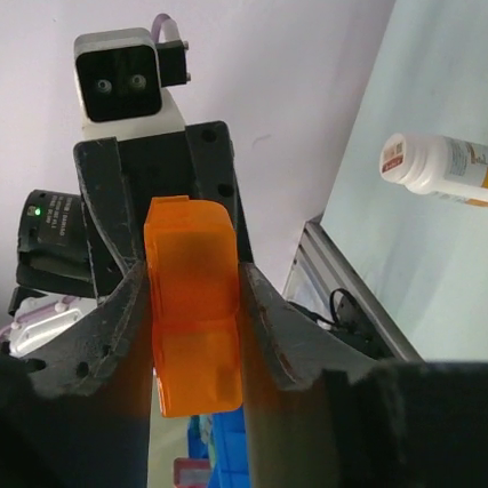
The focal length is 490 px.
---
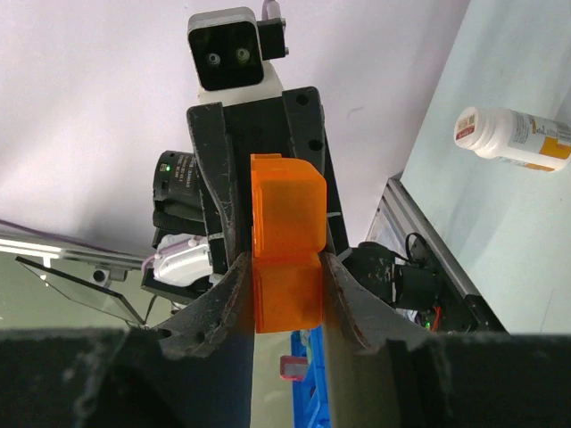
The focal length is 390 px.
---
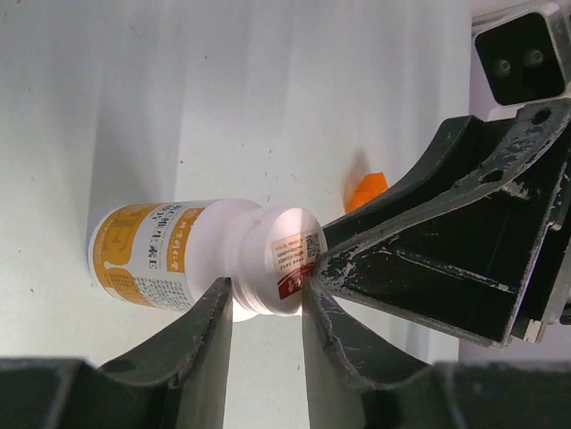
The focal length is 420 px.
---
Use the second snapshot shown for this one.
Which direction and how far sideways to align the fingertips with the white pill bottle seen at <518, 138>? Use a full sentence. The lateral move that lines the hand up with the white pill bottle seen at <518, 138> is 0.209 m right.
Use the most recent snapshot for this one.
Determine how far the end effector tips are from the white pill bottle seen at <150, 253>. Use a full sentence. Measured from the fingertips, the white pill bottle seen at <150, 253> is 0.053 m away.
